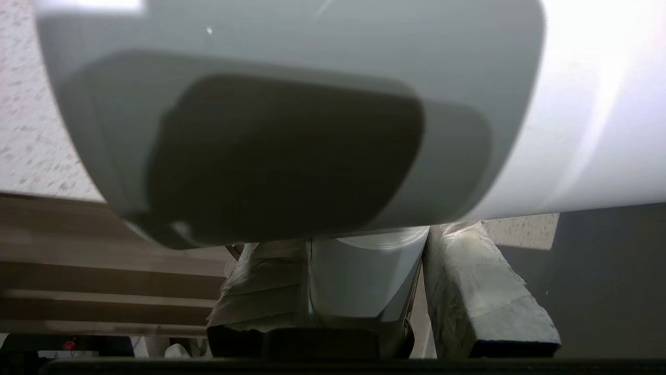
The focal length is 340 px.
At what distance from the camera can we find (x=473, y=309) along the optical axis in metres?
0.074

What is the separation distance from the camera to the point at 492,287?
3.17 inches
